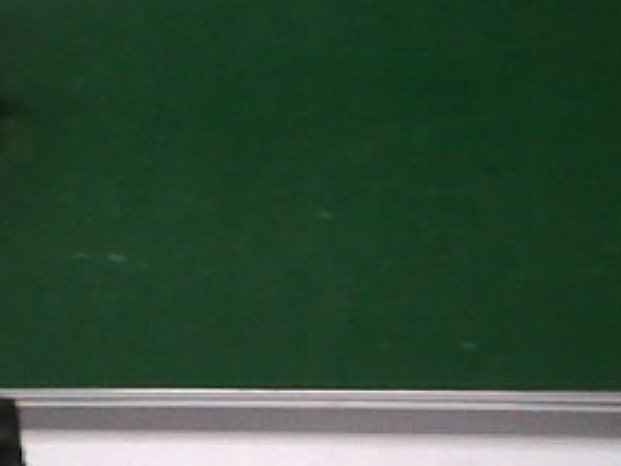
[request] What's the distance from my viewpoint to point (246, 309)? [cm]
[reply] 29.6cm.
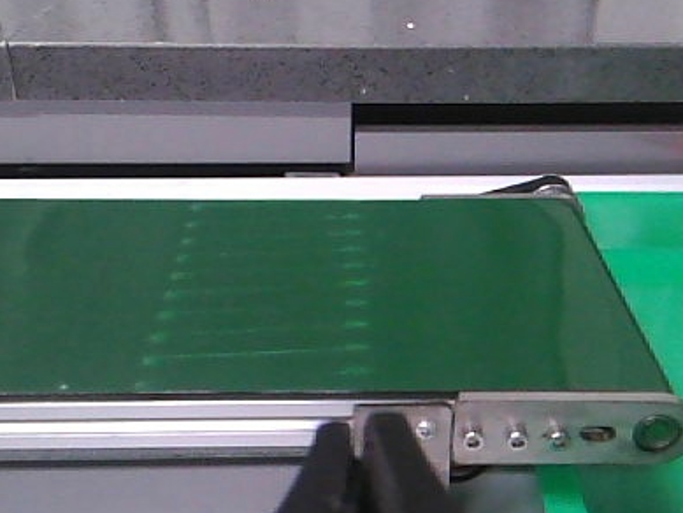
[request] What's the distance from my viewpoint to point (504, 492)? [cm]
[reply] 34.8cm.
